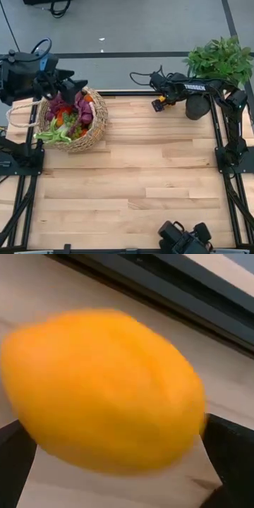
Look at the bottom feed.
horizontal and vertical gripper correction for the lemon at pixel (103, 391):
Left: 1.0 cm / up: 2.3 cm
